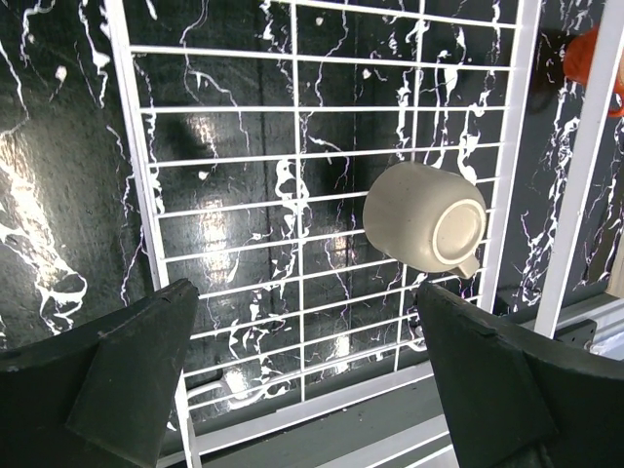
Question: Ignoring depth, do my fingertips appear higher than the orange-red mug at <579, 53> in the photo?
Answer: No.

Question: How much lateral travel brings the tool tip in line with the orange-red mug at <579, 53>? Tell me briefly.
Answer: It's 23.5 cm right.

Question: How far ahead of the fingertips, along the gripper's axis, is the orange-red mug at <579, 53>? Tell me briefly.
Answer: 25.8 cm ahead.

